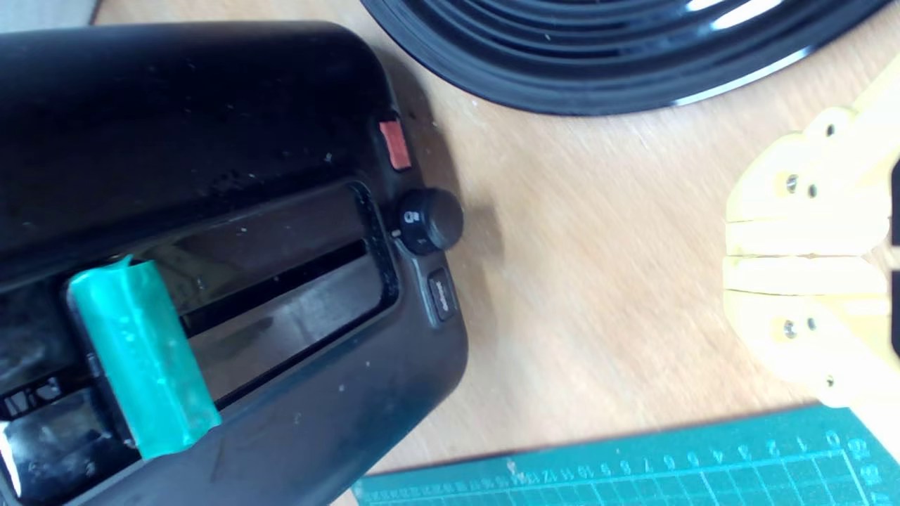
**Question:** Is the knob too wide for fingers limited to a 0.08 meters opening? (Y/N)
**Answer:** N

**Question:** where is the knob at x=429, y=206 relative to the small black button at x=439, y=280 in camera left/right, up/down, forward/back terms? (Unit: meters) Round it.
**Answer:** 0.01 meters to the left / 0.04 meters up / 0.03 meters back

